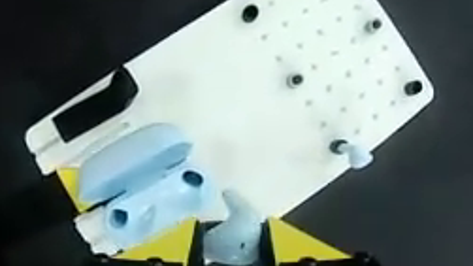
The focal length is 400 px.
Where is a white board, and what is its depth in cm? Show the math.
Pixel: (260, 131)
Edges: (179, 32), (288, 211)
Size in pixels = sqrt((288 - 179)^2 + (211 - 32)^2) = 210 px
True size ≈ 15.7 cm
Depth = focal length * true size / size in pixels = 400 * 15.7 / 210 = 29.9 cm
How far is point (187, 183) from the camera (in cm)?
15.1
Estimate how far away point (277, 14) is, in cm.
30.6
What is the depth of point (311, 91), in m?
0.300
